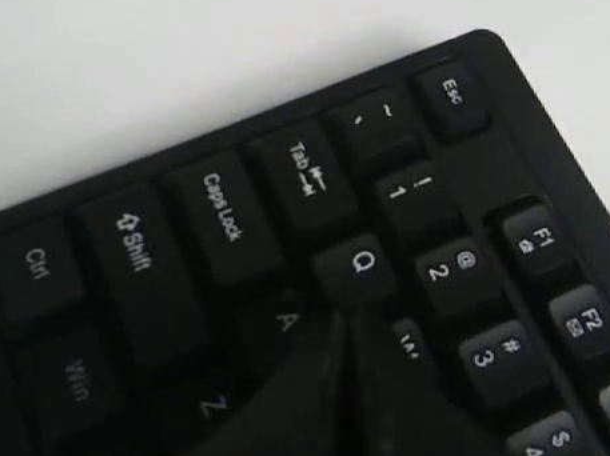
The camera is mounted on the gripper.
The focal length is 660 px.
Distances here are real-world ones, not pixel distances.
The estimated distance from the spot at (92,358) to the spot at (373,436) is 72 mm.
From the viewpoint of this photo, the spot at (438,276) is 133 mm away.
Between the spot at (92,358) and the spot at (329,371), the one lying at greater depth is the spot at (92,358).
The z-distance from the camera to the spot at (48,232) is 137 mm.
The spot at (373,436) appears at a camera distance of 75 mm.
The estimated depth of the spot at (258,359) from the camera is 129 mm.
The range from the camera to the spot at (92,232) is 136 mm.
